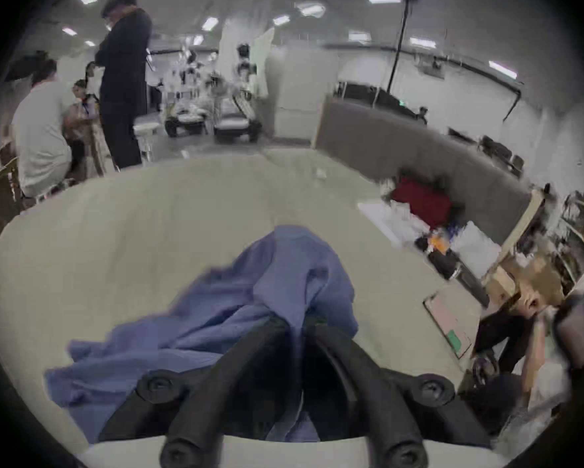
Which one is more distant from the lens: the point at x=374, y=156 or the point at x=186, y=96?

point at x=186, y=96

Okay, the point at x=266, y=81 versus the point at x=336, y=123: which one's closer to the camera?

point at x=336, y=123

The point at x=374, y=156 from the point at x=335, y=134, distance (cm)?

27

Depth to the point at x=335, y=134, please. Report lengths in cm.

92

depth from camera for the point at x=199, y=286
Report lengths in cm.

27

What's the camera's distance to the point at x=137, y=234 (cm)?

34

